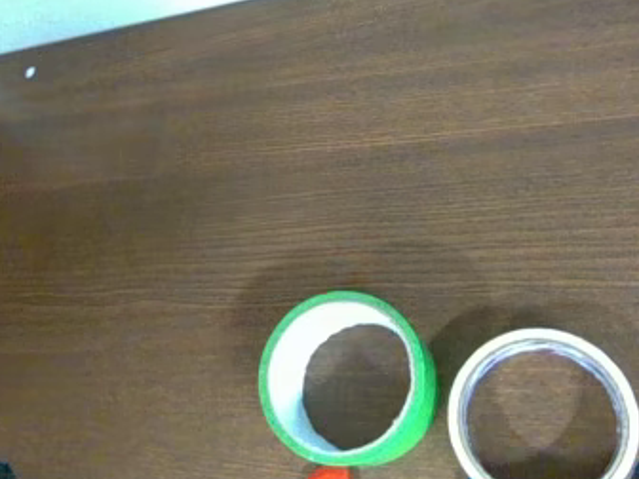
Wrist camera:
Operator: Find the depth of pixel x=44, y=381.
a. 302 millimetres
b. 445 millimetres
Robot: b
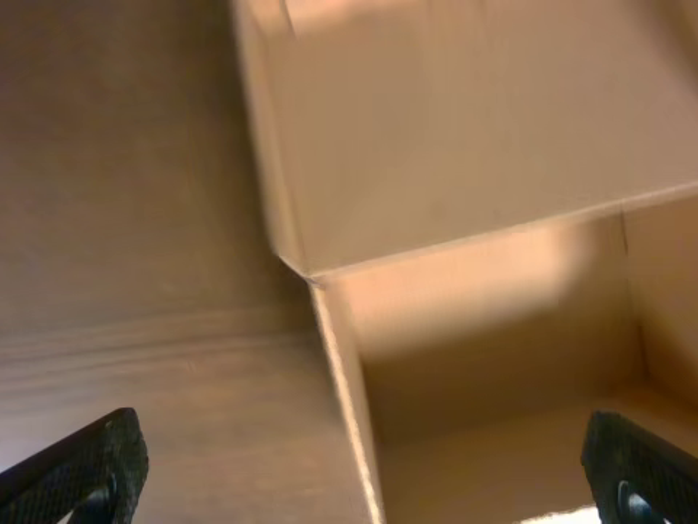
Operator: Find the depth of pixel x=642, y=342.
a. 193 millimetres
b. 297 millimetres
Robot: b
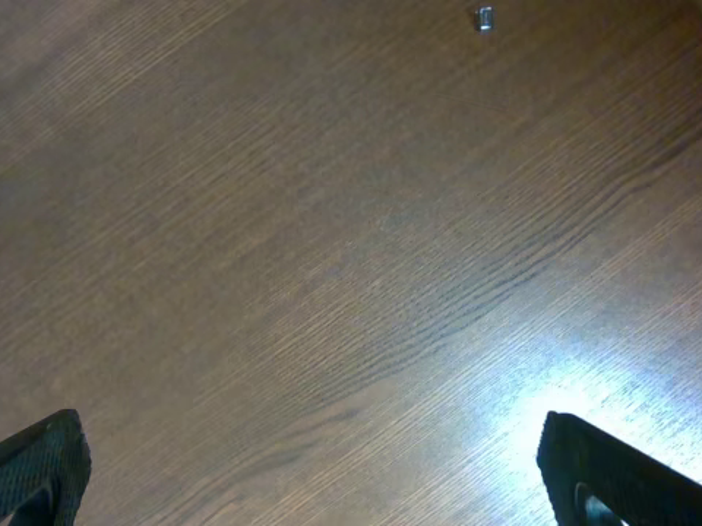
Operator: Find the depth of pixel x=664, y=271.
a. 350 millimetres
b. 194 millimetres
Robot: a
